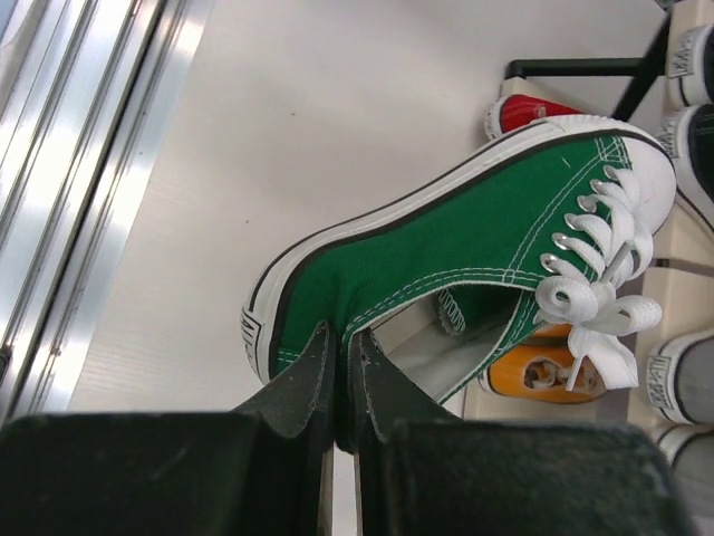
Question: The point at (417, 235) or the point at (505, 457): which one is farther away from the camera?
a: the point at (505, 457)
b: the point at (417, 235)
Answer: b: the point at (417, 235)

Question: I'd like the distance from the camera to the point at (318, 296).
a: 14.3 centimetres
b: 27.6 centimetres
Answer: a: 14.3 centimetres

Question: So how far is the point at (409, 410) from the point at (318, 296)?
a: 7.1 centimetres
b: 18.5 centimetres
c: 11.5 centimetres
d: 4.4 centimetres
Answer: a: 7.1 centimetres

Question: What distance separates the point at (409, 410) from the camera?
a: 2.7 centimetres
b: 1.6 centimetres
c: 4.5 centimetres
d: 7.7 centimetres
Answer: d: 7.7 centimetres

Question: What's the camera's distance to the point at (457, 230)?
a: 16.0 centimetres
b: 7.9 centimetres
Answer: a: 16.0 centimetres

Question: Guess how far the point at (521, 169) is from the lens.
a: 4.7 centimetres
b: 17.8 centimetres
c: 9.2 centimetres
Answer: b: 17.8 centimetres

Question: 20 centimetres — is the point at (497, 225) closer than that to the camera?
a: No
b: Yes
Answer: b: Yes

